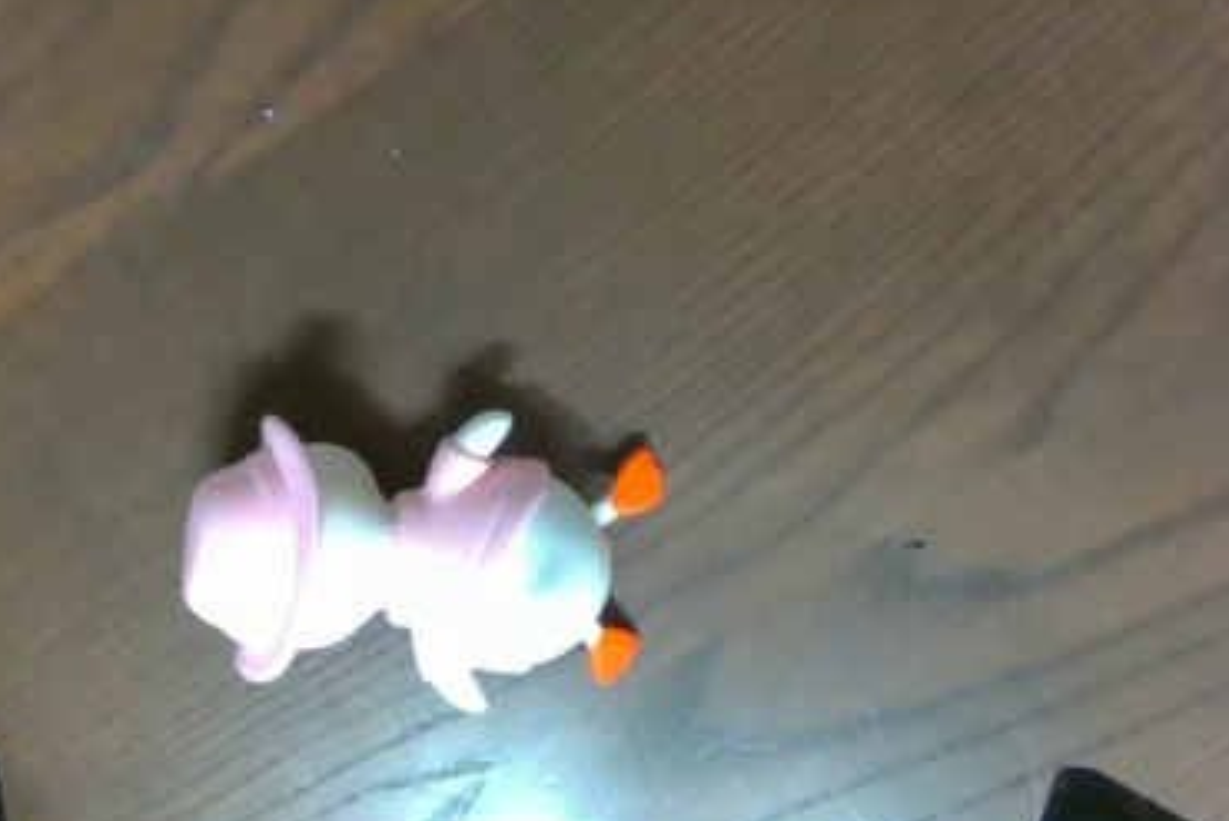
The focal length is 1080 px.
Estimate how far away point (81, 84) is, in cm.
29.0
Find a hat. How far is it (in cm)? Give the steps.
Pixel: (257, 500)
Opposite edges: (234, 640), (272, 417)
Size in the image = √((272 - 234)² + (640 - 417)²) = 226 px
True size ≈ 5.5 cm
Distance = focal length · true size / size in the image = 1080 · 5.5 / 226 = 26.3 cm
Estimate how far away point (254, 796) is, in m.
0.315
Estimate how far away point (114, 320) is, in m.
0.298
